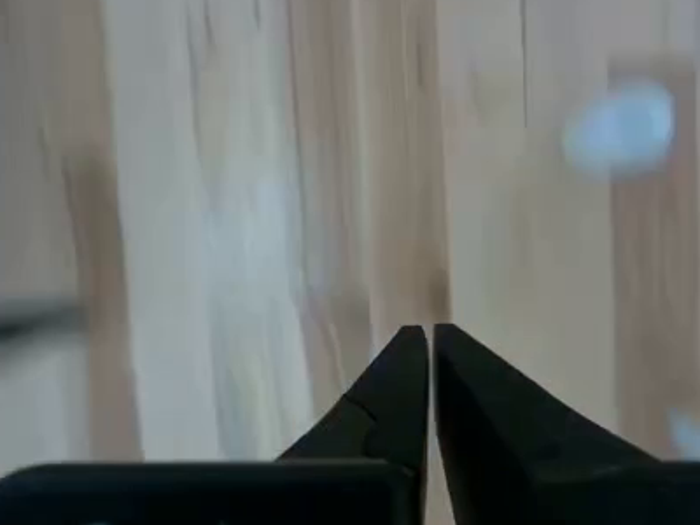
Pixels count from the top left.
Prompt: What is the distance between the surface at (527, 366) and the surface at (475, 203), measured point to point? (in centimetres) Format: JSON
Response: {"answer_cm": 9.3}

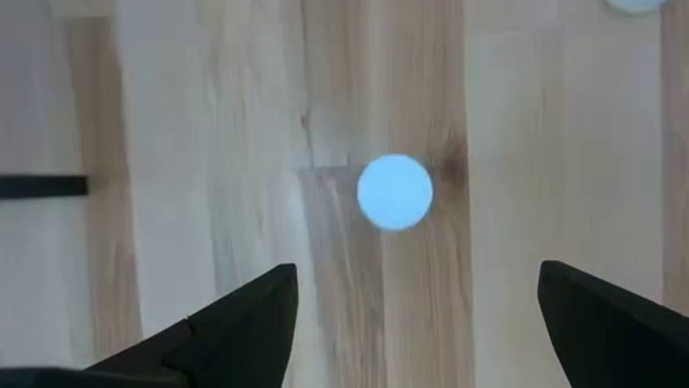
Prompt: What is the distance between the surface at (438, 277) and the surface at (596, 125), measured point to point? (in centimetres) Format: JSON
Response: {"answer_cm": 10.2}

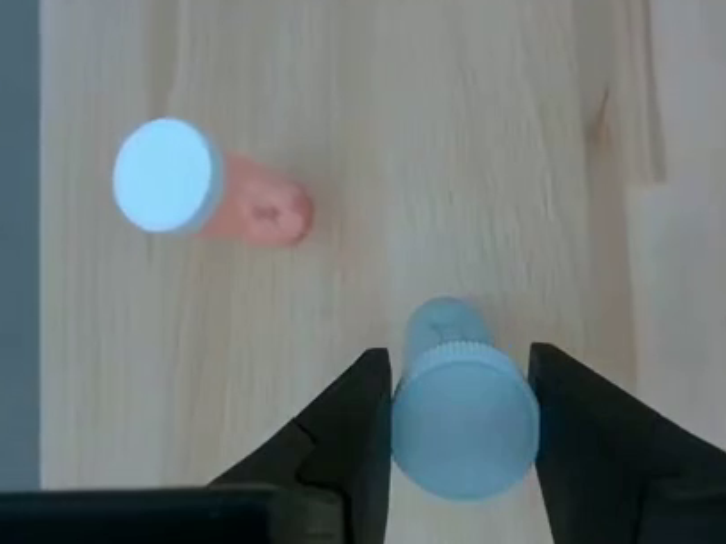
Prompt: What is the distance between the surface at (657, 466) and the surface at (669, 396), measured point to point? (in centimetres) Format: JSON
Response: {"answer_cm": 25.6}

